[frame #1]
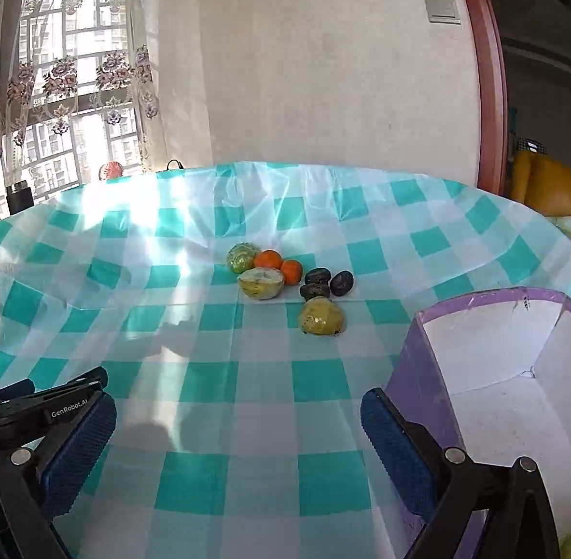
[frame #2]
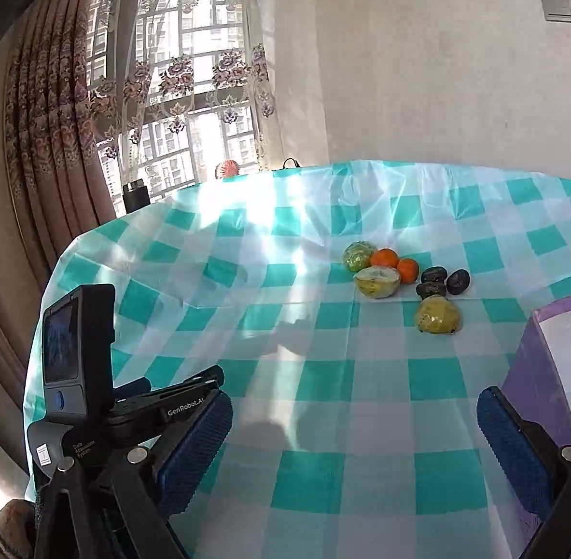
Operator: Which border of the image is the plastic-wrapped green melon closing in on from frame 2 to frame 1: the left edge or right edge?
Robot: left edge
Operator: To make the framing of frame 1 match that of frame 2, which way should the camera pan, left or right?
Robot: left
